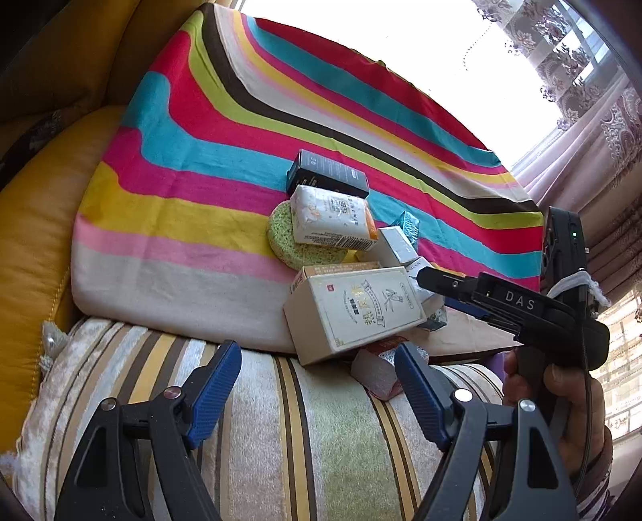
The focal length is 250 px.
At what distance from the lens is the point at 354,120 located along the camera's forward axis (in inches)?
17.93

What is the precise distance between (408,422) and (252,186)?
0.26m

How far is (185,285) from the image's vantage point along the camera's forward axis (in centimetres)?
16.7

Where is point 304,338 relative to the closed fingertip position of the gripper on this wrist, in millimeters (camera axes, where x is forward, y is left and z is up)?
(35, 8, -7)

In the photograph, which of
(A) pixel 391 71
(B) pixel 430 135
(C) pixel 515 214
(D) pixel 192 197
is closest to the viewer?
(D) pixel 192 197

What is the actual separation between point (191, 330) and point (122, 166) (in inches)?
6.19

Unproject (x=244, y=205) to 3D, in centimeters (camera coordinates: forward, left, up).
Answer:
(22.5, 6.9, 7.0)

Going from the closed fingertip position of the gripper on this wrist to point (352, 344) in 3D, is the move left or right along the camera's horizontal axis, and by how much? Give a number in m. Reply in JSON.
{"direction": "right", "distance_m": 0.022}

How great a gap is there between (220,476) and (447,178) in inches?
27.58

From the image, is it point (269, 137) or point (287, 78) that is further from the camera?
point (287, 78)

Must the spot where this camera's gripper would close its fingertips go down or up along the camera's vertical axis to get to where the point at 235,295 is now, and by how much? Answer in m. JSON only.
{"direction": "up", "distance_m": 0.021}

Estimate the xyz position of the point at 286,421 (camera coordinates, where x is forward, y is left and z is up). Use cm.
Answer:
(12.0, 1.7, -8.0)

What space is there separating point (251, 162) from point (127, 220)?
0.15 meters

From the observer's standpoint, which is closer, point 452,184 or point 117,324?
point 117,324

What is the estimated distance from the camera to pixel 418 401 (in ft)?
0.26

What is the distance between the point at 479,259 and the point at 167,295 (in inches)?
19.38

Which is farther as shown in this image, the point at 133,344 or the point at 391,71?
the point at 391,71

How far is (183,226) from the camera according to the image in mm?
187

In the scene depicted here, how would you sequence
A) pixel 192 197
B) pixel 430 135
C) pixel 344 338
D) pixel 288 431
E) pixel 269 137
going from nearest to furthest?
pixel 288 431 < pixel 344 338 < pixel 192 197 < pixel 269 137 < pixel 430 135

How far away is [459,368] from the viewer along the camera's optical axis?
0.789 ft

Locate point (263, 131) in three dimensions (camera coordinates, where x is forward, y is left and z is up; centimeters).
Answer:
(30.0, 7.5, 20.6)

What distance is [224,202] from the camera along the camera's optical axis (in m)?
0.22

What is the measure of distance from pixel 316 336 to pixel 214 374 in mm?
79

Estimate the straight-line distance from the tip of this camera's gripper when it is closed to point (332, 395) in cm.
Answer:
5.0

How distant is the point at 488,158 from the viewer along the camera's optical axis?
0.58 m

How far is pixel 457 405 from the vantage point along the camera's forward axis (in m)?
0.06

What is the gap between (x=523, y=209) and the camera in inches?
18.35
